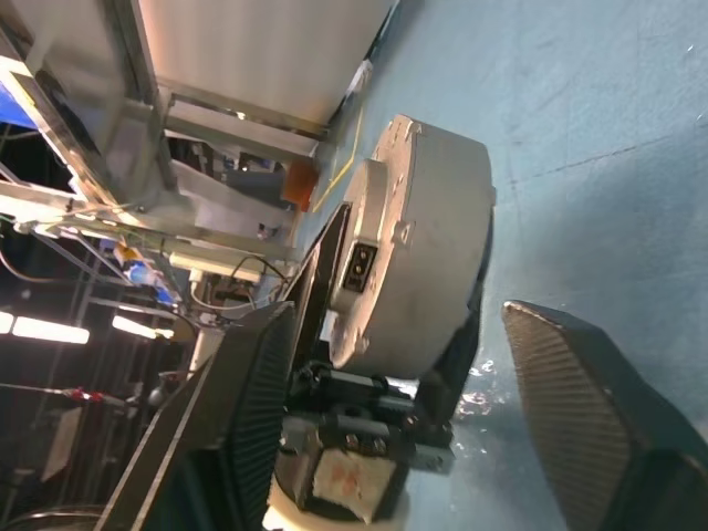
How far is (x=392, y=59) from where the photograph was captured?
0.60 m

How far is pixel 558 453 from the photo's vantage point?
0.08m

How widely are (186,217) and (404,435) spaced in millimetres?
977

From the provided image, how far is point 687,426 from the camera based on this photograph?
6.1cm

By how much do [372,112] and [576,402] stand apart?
0.65 meters

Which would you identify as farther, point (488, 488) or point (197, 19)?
point (197, 19)

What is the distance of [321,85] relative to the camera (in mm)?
895

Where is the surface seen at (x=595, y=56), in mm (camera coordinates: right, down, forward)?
(119, -99, 203)

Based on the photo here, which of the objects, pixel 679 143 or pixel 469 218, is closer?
pixel 469 218

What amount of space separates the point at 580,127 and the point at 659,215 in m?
0.07

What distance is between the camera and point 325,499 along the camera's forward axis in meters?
0.13

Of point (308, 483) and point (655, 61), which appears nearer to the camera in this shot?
point (308, 483)

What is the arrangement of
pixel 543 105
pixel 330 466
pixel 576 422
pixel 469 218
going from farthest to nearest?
1. pixel 543 105
2. pixel 330 466
3. pixel 469 218
4. pixel 576 422

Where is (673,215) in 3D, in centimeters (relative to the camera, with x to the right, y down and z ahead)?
(11.3, -1.7, 14.7)

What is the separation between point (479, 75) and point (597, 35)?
11.1 cm

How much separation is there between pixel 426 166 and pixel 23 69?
0.54m

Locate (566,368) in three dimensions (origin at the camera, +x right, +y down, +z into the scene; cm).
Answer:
(4.0, 1.9, 7.7)

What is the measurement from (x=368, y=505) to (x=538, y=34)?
0.866 ft

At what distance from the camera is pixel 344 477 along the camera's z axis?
0.13m

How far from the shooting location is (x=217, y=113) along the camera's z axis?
1037 mm

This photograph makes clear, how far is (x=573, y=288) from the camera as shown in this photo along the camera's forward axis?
18.1cm

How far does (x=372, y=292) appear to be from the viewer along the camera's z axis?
0.328ft

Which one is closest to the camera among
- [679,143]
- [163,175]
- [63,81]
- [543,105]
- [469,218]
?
[469,218]
